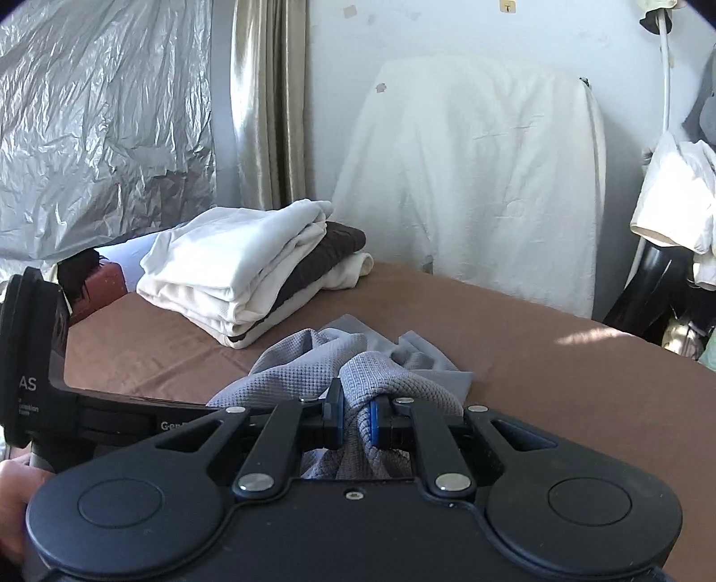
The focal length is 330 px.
Input: Quick one: the spot at (387,27) nearer the lens than the spot at (312,238)?
Output: no
Input: What's the straight distance from the spot at (227,84) over to the spot at (620,222)? Use cm. Just the number.
Output: 150.3
Input: Quick one: the spot at (227,84) or the spot at (235,464), which is farther out from the camera?
Output: spot at (227,84)
Input: Find the depth of the spot at (620,222). Use cm. Just the number.
Output: 78.7
Input: What is the range offset of the spot at (307,158) behind the spot at (184,186)? Use cm. Just the number.
Output: 37.0
Input: how far apart the spot at (184,186) and the spot at (312,238)
Use cm. Just the number.
Output: 80.0
Input: Measure the spot at (235,464) to the spot at (387,27), straight line. Use cm. Just the number.
Output: 149.8
